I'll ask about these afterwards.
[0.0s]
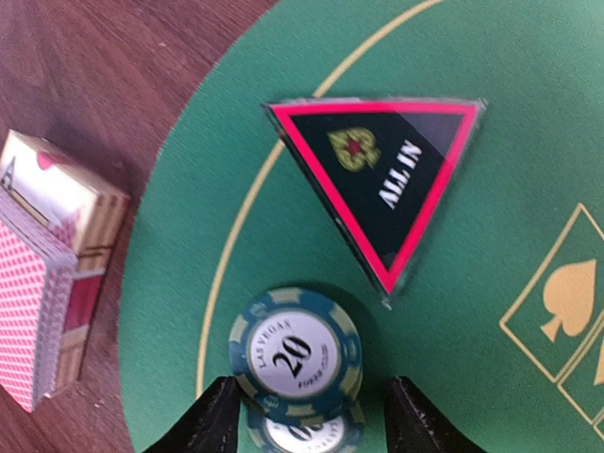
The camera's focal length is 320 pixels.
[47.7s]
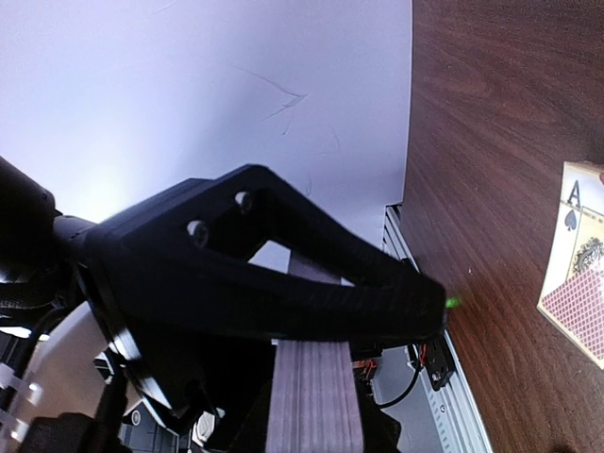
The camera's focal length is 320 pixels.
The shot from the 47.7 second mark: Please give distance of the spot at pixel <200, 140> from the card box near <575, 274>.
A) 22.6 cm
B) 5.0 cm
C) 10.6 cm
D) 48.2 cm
D)
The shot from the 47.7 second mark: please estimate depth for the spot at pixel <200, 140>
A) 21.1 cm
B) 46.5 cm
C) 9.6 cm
B)
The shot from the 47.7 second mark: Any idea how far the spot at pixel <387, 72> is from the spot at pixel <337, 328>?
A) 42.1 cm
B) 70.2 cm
A)
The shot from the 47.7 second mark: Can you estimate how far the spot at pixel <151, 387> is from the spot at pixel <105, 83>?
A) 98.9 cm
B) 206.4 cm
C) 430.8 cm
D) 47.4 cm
D)
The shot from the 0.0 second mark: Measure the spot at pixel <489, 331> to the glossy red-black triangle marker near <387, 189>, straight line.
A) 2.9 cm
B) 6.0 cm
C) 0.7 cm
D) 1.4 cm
B)
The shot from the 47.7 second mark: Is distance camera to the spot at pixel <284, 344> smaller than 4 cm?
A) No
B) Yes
A)
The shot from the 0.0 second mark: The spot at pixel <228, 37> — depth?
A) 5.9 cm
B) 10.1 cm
B)
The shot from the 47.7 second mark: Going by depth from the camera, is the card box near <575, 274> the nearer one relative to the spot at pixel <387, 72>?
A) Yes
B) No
A)
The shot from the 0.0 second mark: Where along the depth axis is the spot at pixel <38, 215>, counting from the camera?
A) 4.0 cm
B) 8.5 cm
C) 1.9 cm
B)
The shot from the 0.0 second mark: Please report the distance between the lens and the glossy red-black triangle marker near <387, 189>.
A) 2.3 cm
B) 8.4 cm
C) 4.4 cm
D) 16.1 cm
B)
